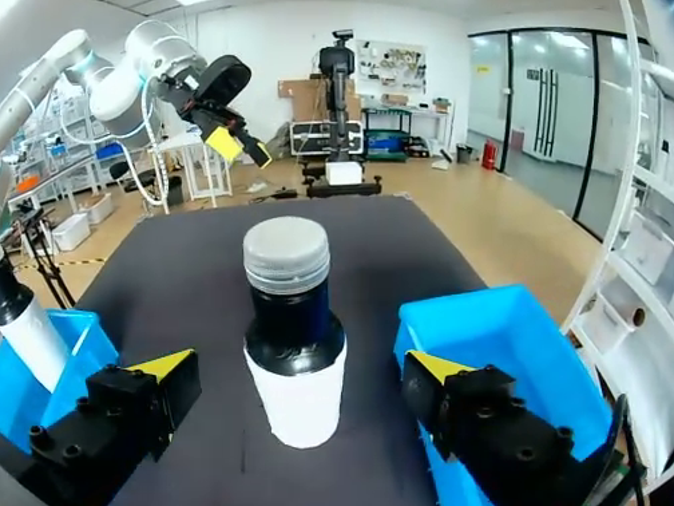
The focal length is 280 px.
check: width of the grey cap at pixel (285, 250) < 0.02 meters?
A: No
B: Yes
A
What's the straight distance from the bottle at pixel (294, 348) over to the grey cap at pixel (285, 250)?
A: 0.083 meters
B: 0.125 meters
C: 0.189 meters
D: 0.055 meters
D
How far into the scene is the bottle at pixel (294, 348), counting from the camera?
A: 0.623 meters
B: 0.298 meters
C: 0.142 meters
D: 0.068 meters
C
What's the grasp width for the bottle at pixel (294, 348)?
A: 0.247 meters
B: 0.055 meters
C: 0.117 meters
B
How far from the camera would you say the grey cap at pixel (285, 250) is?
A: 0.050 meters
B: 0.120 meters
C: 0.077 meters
B
